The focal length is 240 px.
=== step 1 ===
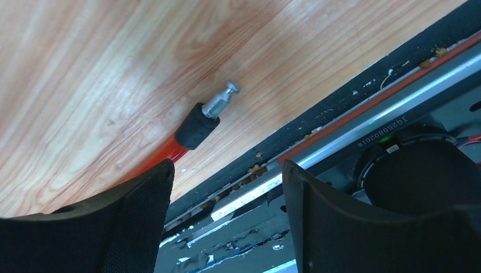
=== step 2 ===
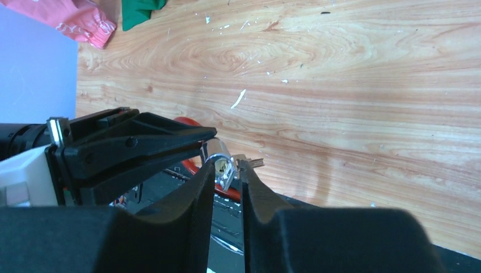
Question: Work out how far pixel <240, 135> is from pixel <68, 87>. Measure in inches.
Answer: 24.0

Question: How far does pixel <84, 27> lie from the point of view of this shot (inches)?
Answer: 19.6

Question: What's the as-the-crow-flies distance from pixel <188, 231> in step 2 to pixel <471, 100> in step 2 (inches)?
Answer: 9.8

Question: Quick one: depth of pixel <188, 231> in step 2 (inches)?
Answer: 2.5

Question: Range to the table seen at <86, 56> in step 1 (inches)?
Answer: 5.1

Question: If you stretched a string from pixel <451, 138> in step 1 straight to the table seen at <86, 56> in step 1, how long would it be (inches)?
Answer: 9.0

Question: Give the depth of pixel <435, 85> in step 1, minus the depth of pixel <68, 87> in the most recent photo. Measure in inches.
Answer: -21.0

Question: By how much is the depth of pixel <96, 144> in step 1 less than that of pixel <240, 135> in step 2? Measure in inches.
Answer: 6.7

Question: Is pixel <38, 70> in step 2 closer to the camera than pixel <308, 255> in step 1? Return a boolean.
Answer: false

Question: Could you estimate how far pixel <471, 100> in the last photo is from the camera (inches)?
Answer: 7.7

